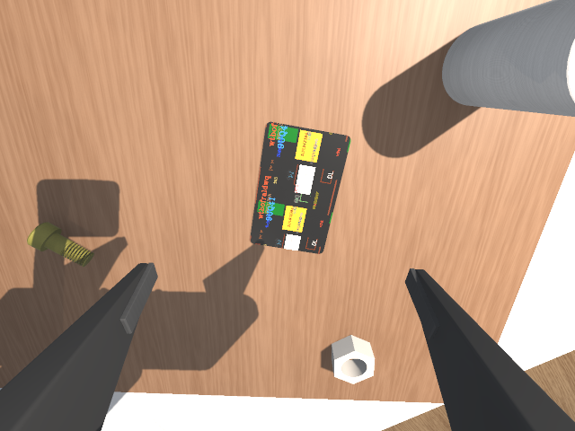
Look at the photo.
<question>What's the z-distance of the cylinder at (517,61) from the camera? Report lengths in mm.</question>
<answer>117mm</answer>
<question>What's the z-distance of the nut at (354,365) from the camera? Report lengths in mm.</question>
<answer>258mm</answer>
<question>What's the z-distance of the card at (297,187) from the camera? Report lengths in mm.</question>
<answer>203mm</answer>
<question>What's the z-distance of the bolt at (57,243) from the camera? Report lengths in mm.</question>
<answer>208mm</answer>
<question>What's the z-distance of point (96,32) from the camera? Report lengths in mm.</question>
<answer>170mm</answer>
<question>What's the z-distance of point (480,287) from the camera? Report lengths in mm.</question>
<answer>234mm</answer>
